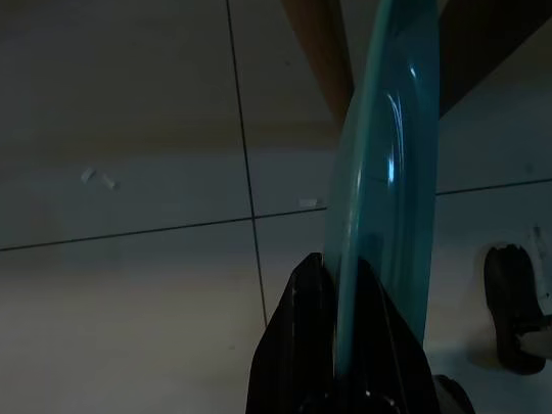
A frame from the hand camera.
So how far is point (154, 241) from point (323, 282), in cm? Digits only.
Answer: 63.3
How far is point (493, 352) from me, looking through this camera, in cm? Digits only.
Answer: 61.1
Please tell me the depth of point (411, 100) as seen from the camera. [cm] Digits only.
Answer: 17.7
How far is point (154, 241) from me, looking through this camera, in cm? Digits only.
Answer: 68.6
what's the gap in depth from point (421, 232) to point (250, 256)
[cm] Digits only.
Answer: 46.7
